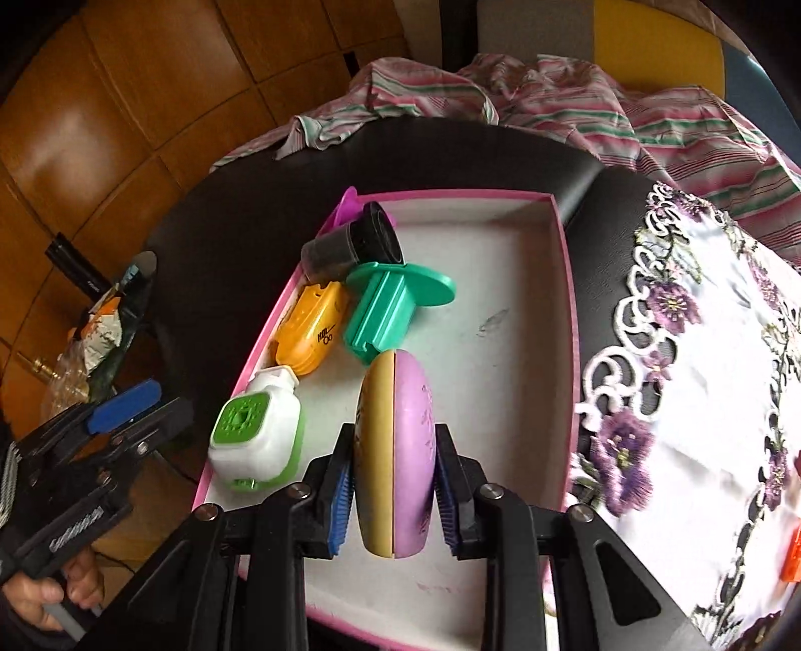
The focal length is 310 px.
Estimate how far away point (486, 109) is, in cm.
38.2
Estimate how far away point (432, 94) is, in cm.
45.6
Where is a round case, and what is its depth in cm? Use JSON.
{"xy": [395, 451], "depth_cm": 8.9}
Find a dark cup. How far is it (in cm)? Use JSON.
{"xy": [350, 251], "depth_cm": 20.0}
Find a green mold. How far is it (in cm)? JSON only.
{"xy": [395, 311], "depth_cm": 17.6}
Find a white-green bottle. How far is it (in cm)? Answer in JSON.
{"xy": [258, 441], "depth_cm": 13.7}
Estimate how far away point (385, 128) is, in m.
0.436
